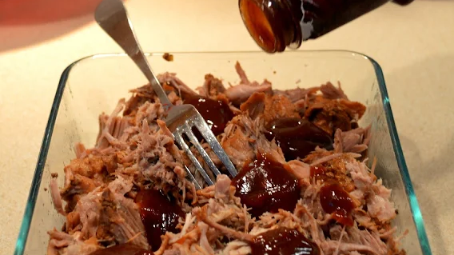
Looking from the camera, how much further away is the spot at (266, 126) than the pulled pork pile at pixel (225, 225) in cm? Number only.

6.3

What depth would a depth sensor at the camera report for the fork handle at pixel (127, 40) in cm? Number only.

47.1

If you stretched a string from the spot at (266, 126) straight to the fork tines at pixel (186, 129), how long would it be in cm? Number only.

4.8

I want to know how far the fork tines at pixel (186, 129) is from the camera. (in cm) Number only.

44.7

